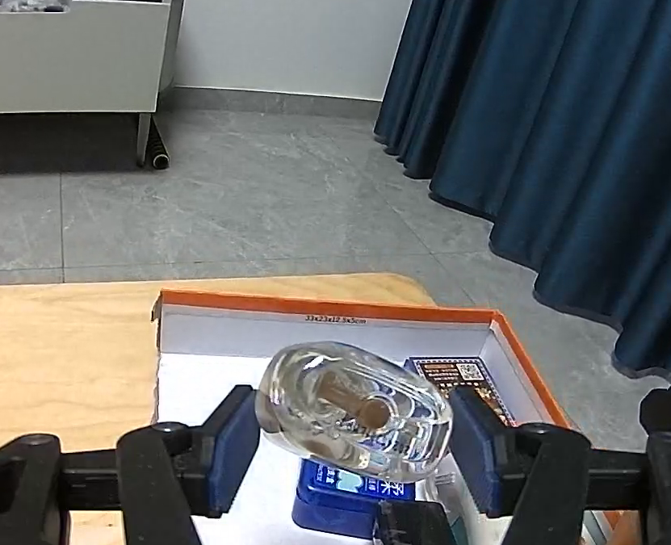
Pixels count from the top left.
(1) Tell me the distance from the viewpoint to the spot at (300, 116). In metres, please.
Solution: 1.845 m
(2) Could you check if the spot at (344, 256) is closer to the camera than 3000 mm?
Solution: yep
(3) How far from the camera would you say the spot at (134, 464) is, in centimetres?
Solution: 8.9 cm
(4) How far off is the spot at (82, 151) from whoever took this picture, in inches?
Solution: 53.8 in
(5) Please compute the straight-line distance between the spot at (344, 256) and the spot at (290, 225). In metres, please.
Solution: 0.145 m
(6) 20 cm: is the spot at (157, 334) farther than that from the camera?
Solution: yep
